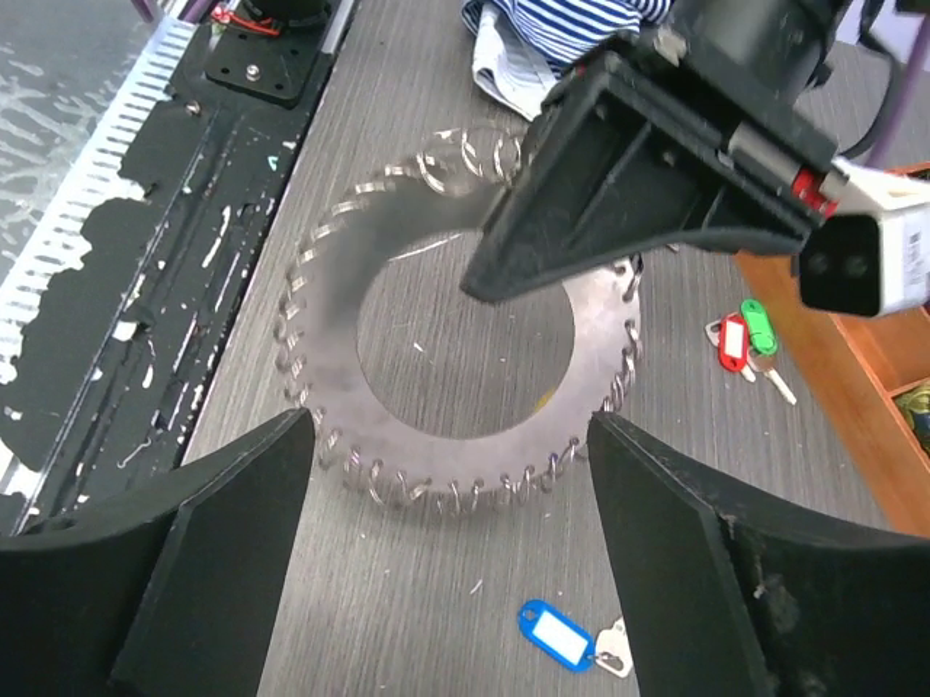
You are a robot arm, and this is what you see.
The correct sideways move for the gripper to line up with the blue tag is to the right.
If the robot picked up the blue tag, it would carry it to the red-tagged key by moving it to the right in the frame.
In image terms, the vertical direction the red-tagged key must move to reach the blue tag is down.
